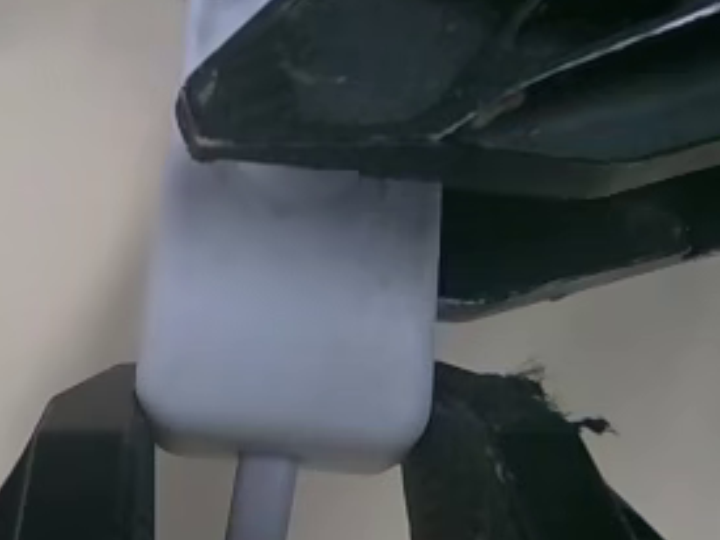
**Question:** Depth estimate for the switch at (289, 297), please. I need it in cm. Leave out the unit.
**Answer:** 8.2

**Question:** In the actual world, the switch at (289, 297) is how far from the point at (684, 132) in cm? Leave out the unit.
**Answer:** 3.0

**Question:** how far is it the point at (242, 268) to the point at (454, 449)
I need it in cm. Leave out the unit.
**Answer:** 2.1

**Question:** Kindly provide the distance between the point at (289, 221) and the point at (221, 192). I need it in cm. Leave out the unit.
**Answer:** 0.6

